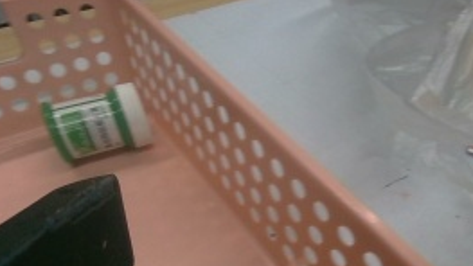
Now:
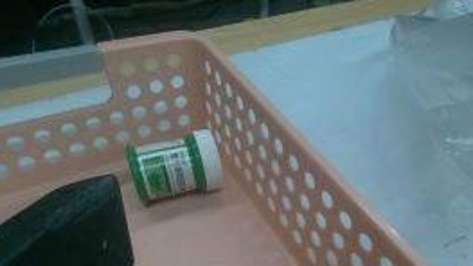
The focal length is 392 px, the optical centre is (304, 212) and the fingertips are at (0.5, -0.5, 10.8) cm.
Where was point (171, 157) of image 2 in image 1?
[90, 112]
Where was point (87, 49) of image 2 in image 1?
out of view
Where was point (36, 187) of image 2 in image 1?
out of view
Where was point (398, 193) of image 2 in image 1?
[339, 138]
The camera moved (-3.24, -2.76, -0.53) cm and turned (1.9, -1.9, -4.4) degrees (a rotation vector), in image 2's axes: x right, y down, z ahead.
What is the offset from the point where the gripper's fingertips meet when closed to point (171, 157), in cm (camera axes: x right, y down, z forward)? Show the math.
In image 1: (90, 112)
Lens distortion: small
With the camera's turn undone = (90, 112) rotated by (-1.9, 1.9, 4.4) degrees = (116, 112)
Disparity in x = 116 - 171 = -55 px
Pixels from centre = 116 - 304 = -188 px
Depth = (focal length · move right - pixels from centre · move ahead) / disparity = (392 · (-3.24) - (-188) · (-0.53)) / (-55) = (-1270.08 - 99.64) / (-55) = -1369.72 / (-55) = 24.9 cm
Right of the camera = (x - centre x) · depth / focal length = (171 - 304) · 24.9 / 392 = -8.4 cm
Down from the camera = (y - centre y) · depth / focal length = (157 - 212) · 24.9 / 392 = -3.5 cm
From the fingertips = (right, down, depth) - fingertips = (-8.4, -3.5, 24.9) - (0.5, -0.5, 10.8) = (-8.9, -3.0, 14.1) cm
If I closed now, would that point be between the fingertips? no
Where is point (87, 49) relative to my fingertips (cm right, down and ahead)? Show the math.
In image 1: out of view, so can't triangulate
Estimated depth ≈ 23.2 cm
Right of the camera ≈ -13.0 cm
Down from the camera ≈ -9.8 cm
From the fingertips = (right, down, depth) - fingertips = (-13.0, -9.8, 23.2) - (0.5, -0.5, 10.8) = (-13.5, -9.3, 12.4) cm
If I closed now, would that point be between the fingertips? no
